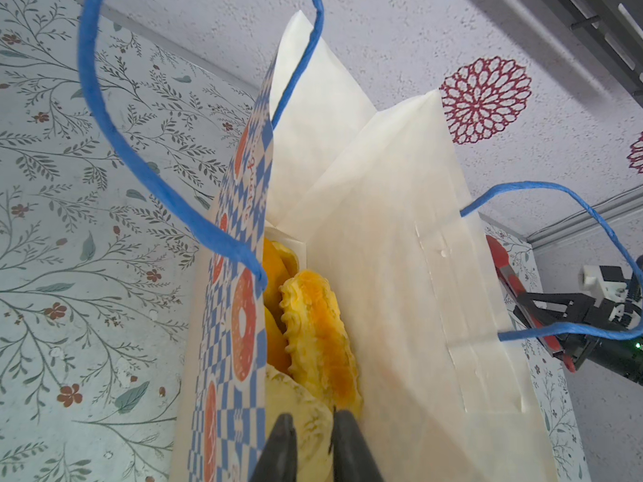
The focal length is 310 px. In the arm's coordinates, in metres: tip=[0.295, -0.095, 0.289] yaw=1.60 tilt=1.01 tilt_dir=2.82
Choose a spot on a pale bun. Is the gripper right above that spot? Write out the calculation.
Pale bun: at (309, 439)
Going straight down, the gripper lands at: (187, 421)
Offset right in the image ≈ 0.060 m
Offset up in the image ≈ -0.010 m
Image right, in the arm's axes = (cos(yaw), sin(yaw)) = (cos(1.60), sin(1.60)) = (-0.029, 1.000)
Image up, in the arm's axes = (-sin(yaw), cos(yaw)) = (-1.000, -0.029)
Move = offset right × image right + offset up × image up = 0.060 × (-0.029, 1.000) + (-0.010) × (-1.000, -0.029) = (0.008, 0.060) m
New position = tip + move = (0.295, -0.095) + (0.008, 0.060) = (0.303, -0.035) m
Distance to move = √(0.008² + 0.060²) = 0.061 m
Lined up (within 0.02 m)? 0.061 ≥ 0.02, so no
